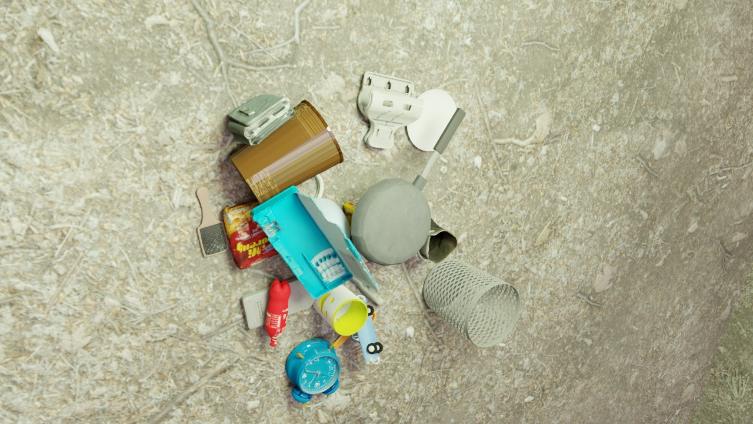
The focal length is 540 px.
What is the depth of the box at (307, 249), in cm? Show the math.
Edge pixels: (294, 186), (373, 289)
Actual span across the view ≈ 23.7 cm
Span in the image = √((373 − 294)² + (289 − 186)²) = 130 px
Distance = focal length × actual span ÷ span in the image = 540 × 23.7 ÷ 130 = 98.4 cm
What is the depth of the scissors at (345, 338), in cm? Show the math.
Edge pixels: (331, 347), (376, 314)
Actual span across the view ≈ 12.6 cm
Span in the image = √((376 − 331)² + (347 − 314)²) = 56 px
Distance = focal length × actual span ÷ span in the image = 540 × 12.6 ÷ 56 = 121.5 cm
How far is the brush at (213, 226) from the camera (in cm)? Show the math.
Edge pixels: (199, 187), (216, 254)
Actual span across the view ≈ 12.7 cm
Span in the image = √((216 − 199)² + (254 − 187)²) = 69 px
Distance = focal length × actual span ÷ span in the image = 540 × 12.7 ÷ 69 = 99.4 cm
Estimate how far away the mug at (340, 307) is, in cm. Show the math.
Edge pixels: (324, 294), (358, 331)
Actual span across the view ≈ 10.6 cm
Span in the image = √((358 − 324)² + (331 − 294)²) = 50 px
Distance = focal length × actual span ÷ span in the image = 540 × 10.6 ÷ 50 = 114.5 cm
